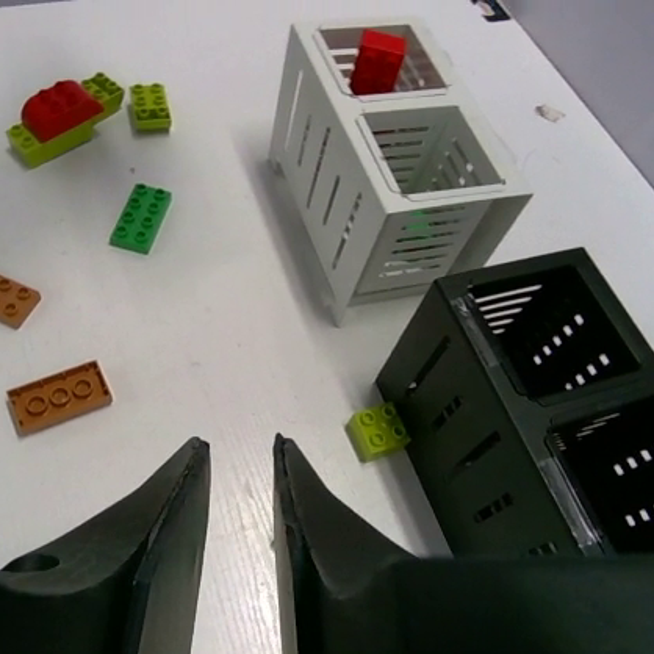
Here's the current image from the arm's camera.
Would cropping away the right half of this picture keep the green lego at [138, 222] in view?
[1] yes
[2] no

1

After turning the picture upside down, would the green lego at [138, 222] end up nearer the top edge than the red lego at [382, 50]?
[1] no
[2] yes

2

If you scanned the image starting at its right edge, which would you reach last, the red lego at [382, 50] or the green lego at [138, 222]?
[1] the green lego
[2] the red lego

1

